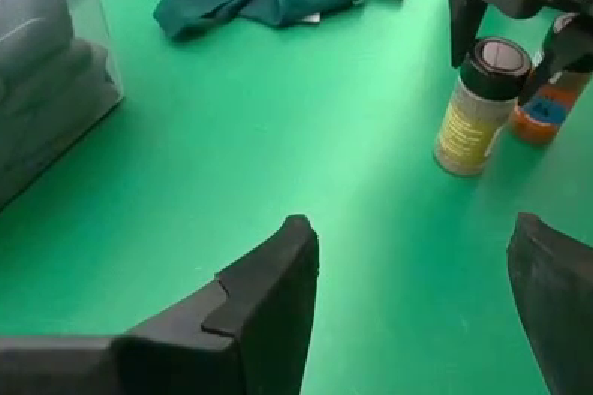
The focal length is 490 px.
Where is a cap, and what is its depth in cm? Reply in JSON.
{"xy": [497, 65], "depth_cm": 31.4}
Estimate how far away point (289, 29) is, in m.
0.483
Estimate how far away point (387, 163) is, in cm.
39.0
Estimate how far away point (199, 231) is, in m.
0.334
